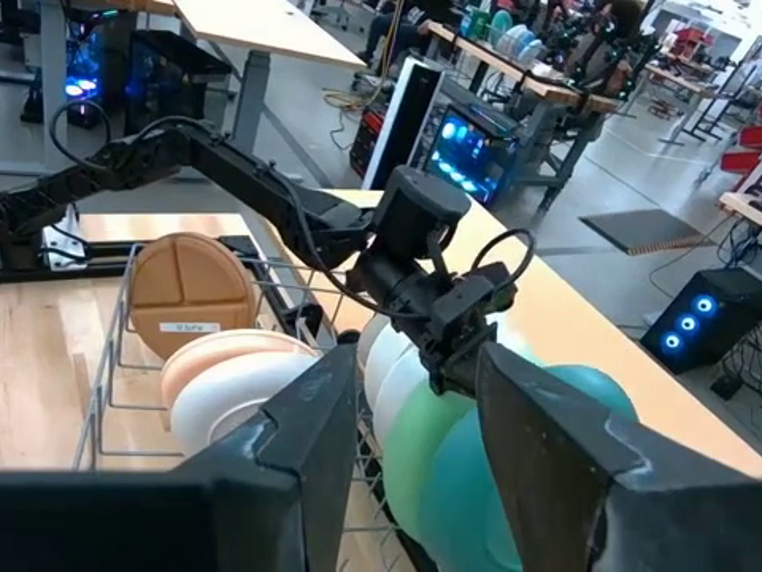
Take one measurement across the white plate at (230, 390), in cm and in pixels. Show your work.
True size: about 13.8 cm
Opposite edges: (173, 432), (284, 353)
Apparent size = sqrt((284 - 173)^2 + (432 - 353)^2) = 136 px
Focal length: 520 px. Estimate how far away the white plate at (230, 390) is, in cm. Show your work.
Depth = focal length * true size / apparent size = 520 * 13.8 / 136 = 52.8 cm
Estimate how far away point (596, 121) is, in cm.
310.9
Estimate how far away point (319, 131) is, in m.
3.391
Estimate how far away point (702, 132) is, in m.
4.918
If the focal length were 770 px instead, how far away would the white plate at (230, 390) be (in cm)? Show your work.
Depth = focal length * true size / apparent size = 770 * 13.8 / 136 = 78.1 cm
